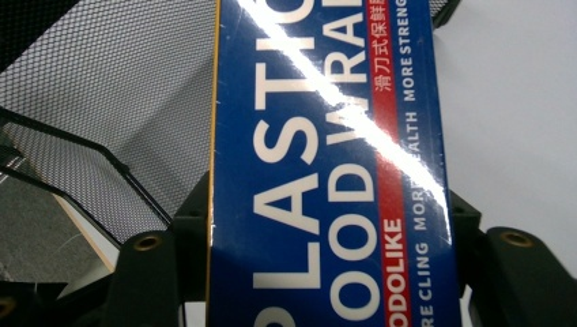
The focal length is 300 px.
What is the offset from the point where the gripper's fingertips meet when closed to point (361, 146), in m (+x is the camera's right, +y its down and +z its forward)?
(0.009, -0.011, -0.039)

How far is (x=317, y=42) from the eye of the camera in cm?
7.9

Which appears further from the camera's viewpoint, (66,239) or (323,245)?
(66,239)

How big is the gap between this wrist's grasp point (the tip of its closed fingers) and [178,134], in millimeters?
217

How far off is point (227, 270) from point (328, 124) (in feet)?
0.14

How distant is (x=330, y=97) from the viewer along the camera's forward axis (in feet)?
0.25

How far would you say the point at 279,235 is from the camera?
7.1 centimetres

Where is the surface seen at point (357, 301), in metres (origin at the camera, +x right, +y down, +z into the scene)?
(0.016, 0.031, 0.067)

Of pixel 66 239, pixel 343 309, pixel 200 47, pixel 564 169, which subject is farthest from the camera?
pixel 66 239

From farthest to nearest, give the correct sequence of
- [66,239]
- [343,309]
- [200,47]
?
[66,239] → [200,47] → [343,309]

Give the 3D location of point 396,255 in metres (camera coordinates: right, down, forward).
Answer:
(0.025, 0.021, 0.068)

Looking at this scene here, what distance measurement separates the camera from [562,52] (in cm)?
25.5

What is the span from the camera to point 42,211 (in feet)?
3.45

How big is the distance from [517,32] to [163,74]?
34.3 centimetres

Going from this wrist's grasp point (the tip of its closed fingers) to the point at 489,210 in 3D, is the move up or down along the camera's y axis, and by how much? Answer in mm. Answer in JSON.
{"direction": "down", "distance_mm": 31}

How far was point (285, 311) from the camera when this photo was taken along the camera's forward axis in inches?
2.65

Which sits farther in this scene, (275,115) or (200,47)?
(200,47)

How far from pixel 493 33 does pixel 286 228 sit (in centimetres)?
30.3

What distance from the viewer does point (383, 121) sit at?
0.07 m

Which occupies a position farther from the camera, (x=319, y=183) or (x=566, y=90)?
(x=566, y=90)

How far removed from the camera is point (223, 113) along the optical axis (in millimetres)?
77

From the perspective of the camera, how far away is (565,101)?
0.804ft

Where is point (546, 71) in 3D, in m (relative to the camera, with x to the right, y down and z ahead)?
(0.223, -0.079, 0.253)

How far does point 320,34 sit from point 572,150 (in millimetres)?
270

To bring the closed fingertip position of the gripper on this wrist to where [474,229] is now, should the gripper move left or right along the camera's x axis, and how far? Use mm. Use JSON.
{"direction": "right", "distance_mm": 38}

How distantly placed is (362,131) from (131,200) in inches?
10.06

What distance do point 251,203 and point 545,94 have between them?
0.29 meters
